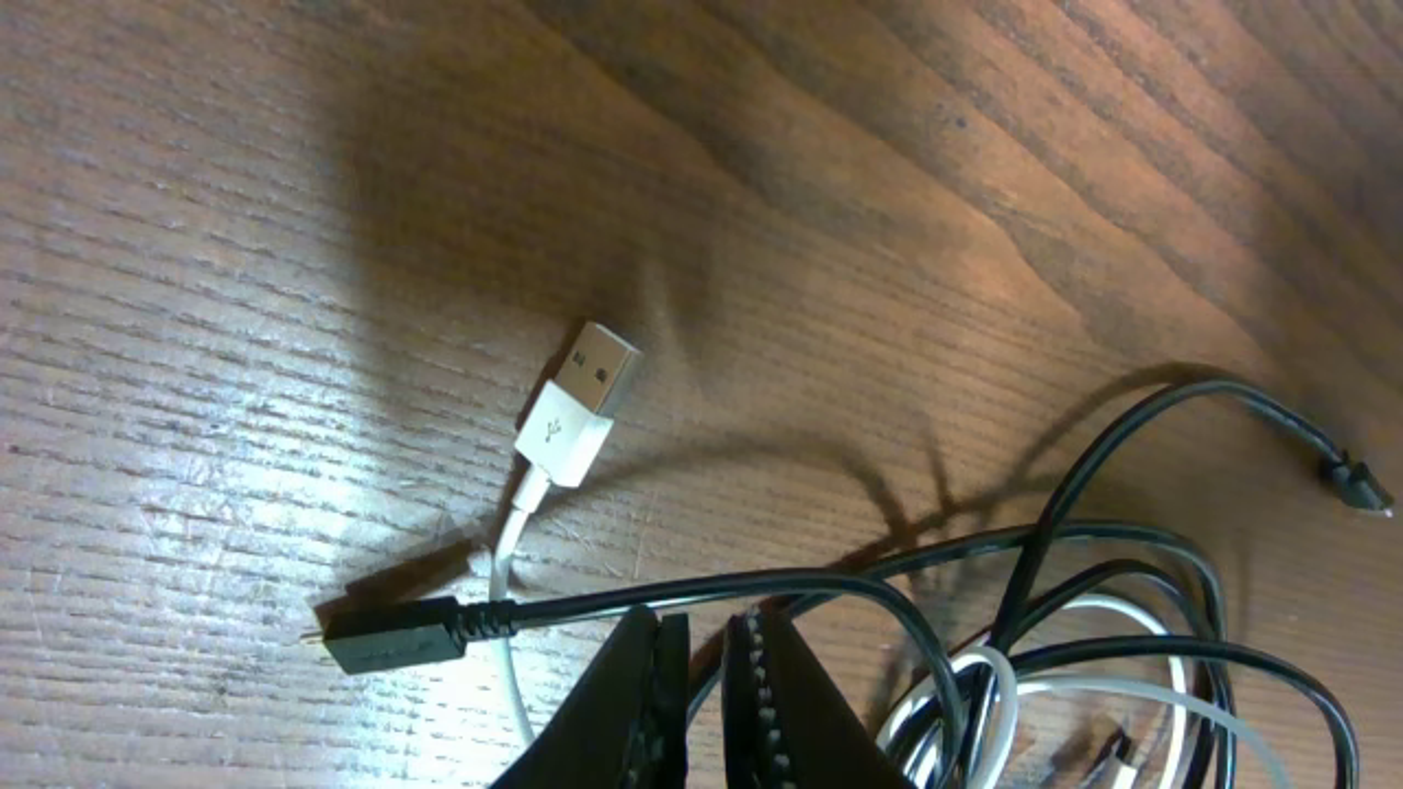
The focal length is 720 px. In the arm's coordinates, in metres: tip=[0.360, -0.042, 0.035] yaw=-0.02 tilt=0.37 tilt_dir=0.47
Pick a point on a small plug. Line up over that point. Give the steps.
Small plug: at (1347, 474)
Going straight down, the gripper lands at: (624, 507)
Error right in the image ≈ 0.207 m
Error up in the image ≈ -0.016 m, after correcting for the viewing angle (in raw pixels, the point is above the landing spot)
Image right, in the arm's axes = (cos(yaw), sin(yaw)) = (cos(-0.02), sin(-0.02)) = (1.000, -0.020)
Image up, in the arm's axes = (-sin(yaw), cos(yaw)) = (0.020, 1.000)
Move = error right × image right + error up × image up = 0.207 × (1.000, -0.020) + (-0.016) × (0.020, 1.000) = (0.207, -0.020) m
Target = tip + move = (0.360, -0.042) + (0.207, -0.020) = (0.567, -0.062) m
Distance to move = √(0.207² + (-0.020)²) = 0.208 m
Lined up to begin with (within 0.02 m)? 0.208 ≥ 0.02, so no
